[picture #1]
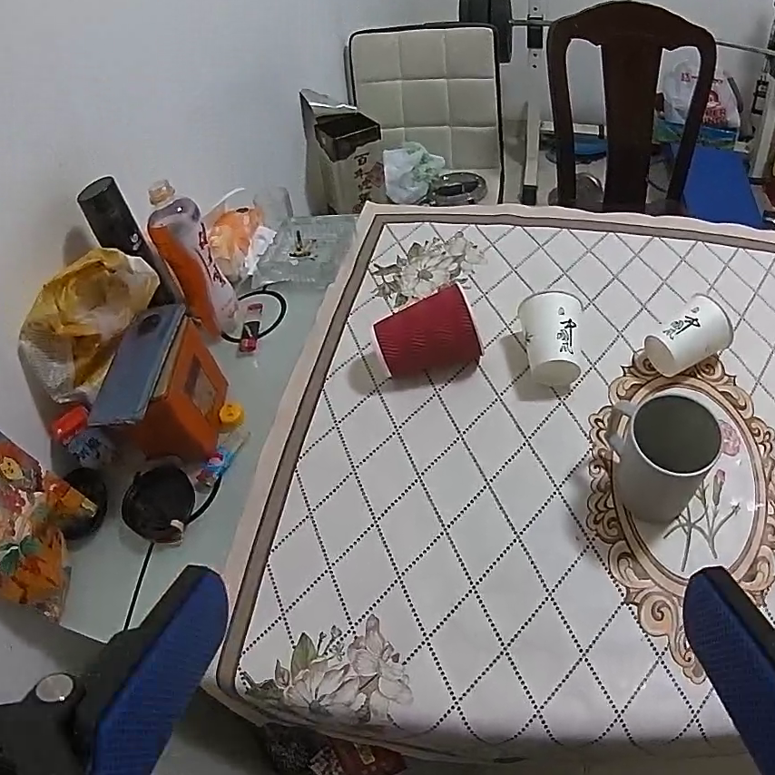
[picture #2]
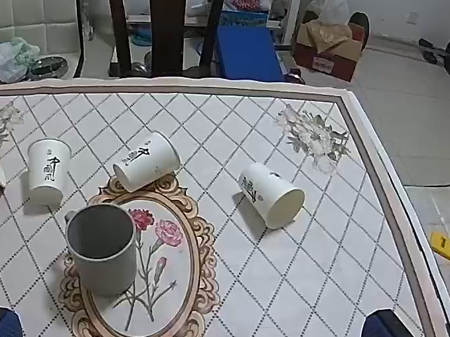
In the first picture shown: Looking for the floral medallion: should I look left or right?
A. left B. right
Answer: B
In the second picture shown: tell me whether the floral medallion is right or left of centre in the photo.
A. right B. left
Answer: B
